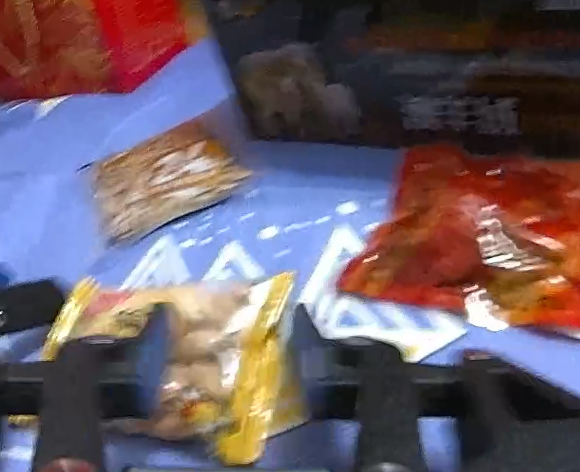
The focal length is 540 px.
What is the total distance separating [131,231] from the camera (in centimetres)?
24.0

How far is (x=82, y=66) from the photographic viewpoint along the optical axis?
0.43 metres

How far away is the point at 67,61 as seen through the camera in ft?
1.43

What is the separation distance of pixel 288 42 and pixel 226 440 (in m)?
0.17

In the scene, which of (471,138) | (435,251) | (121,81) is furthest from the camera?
(121,81)

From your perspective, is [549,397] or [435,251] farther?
[435,251]

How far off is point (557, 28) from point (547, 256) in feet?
0.26

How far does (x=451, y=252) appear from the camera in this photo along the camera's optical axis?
16.7cm

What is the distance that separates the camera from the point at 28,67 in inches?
17.95

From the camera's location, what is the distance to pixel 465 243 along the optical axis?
0.17 meters

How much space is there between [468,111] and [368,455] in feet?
0.56

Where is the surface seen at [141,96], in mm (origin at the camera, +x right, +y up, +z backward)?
(-109, 103, -381)

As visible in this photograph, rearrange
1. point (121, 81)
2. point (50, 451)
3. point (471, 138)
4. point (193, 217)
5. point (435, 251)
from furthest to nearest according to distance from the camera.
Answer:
1. point (121, 81)
2. point (193, 217)
3. point (471, 138)
4. point (435, 251)
5. point (50, 451)

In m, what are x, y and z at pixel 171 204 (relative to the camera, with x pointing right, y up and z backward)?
(-0.054, 0.014, -0.243)

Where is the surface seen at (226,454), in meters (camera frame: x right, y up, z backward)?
(-0.015, -0.055, -0.129)

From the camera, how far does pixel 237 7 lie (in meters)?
0.24

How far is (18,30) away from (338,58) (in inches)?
14.14

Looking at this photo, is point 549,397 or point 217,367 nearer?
point 549,397

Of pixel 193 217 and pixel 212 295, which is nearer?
pixel 212 295

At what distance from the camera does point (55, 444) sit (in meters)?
0.06

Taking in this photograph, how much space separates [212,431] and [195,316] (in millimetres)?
35

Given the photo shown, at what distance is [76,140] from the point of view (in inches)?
14.01

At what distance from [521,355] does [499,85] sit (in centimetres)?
10.3
